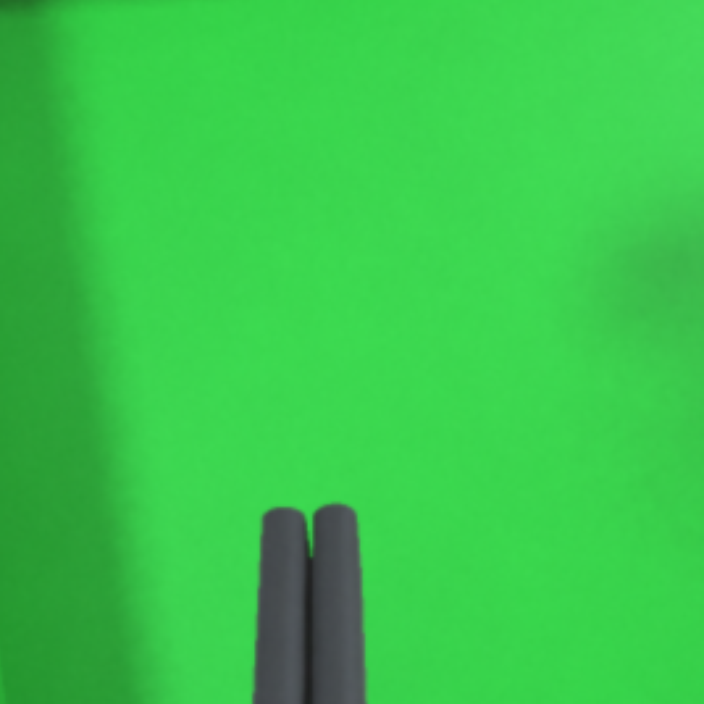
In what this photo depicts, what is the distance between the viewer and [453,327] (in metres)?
0.207

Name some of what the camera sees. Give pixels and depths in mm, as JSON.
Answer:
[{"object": "tray", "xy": [573, 424], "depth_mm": 209}]

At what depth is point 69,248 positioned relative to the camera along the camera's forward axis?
7.97 inches

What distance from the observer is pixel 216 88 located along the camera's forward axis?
20.4 centimetres

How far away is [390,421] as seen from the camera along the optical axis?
20.7cm

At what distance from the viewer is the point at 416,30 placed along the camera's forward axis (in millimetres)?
206

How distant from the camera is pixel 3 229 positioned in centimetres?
20.2

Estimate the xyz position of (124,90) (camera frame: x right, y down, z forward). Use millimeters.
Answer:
(-46, -53, 203)

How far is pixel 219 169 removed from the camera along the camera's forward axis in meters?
0.204

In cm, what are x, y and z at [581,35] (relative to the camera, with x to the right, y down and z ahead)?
(4.9, -6.8, 20.8)

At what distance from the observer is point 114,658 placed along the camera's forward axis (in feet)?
0.669
